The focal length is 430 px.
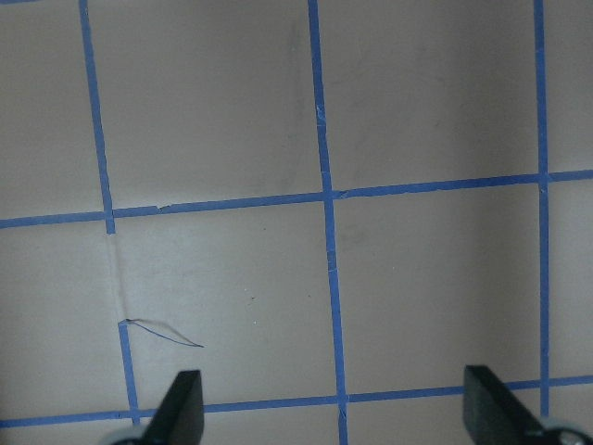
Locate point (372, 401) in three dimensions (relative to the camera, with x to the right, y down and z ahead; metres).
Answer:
(0.088, 0.212, 0.510)

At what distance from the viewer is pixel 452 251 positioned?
0.488 meters

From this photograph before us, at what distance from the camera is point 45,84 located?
46.9 centimetres

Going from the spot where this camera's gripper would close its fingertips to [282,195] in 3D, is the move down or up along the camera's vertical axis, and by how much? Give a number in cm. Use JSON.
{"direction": "up", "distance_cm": 8.8}

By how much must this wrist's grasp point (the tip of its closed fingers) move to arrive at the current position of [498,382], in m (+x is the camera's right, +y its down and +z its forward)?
(0.049, -0.009, -0.029)

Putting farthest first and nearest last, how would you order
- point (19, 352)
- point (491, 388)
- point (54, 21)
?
point (19, 352), point (54, 21), point (491, 388)

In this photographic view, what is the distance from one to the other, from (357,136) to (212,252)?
207mm

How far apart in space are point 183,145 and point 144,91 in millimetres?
71

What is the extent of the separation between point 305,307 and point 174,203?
18.9 cm

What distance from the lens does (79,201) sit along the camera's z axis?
0.484 meters

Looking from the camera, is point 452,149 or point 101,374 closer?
point 452,149

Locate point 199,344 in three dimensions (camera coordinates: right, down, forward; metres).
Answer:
(-0.115, 0.142, 0.504)

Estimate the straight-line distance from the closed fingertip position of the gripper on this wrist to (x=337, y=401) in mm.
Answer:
385

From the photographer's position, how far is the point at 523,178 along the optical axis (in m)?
0.476

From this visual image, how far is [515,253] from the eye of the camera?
0.487 meters

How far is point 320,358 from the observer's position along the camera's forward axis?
504mm

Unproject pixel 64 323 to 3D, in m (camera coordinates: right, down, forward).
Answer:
(-0.273, 0.117, 0.502)

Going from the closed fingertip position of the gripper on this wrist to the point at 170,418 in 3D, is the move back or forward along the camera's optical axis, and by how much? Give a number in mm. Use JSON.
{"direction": "back", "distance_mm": 45}

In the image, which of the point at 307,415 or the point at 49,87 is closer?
the point at 49,87

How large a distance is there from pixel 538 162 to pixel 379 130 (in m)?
0.180

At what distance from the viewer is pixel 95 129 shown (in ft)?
1.555

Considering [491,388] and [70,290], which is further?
[70,290]

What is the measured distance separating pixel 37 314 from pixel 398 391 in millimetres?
433

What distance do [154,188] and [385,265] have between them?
0.275 m

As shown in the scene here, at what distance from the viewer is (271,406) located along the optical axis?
20.19 inches

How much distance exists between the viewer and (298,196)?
1.580 ft

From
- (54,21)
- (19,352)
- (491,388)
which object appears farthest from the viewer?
(19,352)
